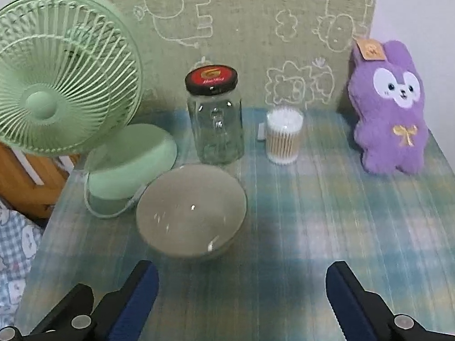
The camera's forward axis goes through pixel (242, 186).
> If the camera's axes are x right, y down, z forward, what are the coordinates of the purple plush relative to the camera, in cm?
22.3, -12.6, 36.2
> Compute the position of the red-black lid relative to the camera in cm. Axis convention: x right, y down, z forward.
-3.8, -14.4, 34.1
> Output the position of the green desk fan relative to the camera: x, y, z in cm, axes x right, y down, z forward.
-17.3, -10.8, 20.3
